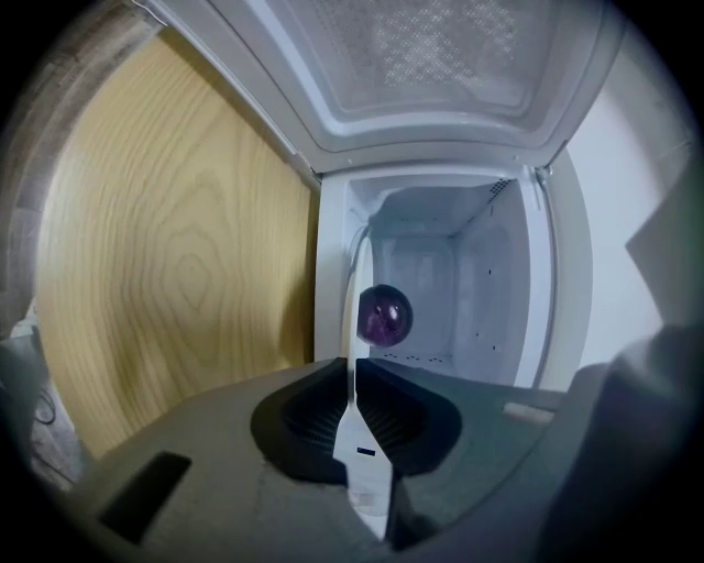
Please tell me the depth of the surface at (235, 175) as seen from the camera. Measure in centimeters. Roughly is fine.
about 9 centimeters
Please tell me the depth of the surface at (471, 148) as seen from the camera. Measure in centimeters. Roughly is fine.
about 10 centimeters
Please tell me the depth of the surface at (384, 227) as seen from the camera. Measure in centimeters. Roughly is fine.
about 34 centimeters
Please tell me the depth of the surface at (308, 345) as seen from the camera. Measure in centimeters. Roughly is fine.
about 19 centimeters
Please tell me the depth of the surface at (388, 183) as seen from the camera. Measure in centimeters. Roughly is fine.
about 16 centimeters
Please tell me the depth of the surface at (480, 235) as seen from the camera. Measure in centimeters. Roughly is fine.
about 23 centimeters
